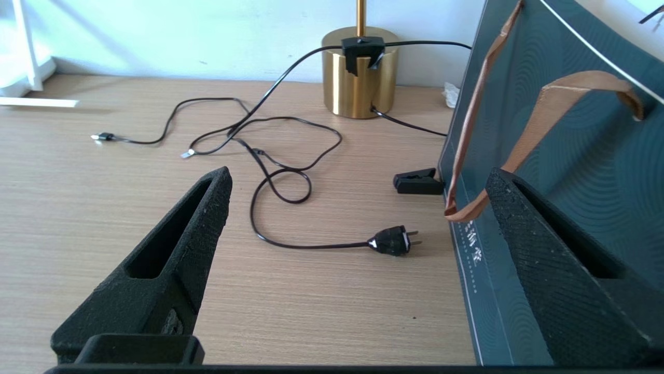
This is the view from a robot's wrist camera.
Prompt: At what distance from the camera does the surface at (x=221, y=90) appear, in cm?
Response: 61.3

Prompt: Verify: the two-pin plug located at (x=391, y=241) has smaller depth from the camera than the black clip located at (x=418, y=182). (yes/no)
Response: yes

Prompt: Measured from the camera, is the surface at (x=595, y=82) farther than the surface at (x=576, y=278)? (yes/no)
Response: yes

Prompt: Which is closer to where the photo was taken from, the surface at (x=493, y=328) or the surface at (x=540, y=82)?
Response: surface at (x=540, y=82)

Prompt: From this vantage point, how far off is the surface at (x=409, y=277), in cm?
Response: 35.5

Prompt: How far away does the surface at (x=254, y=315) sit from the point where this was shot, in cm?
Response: 32.5

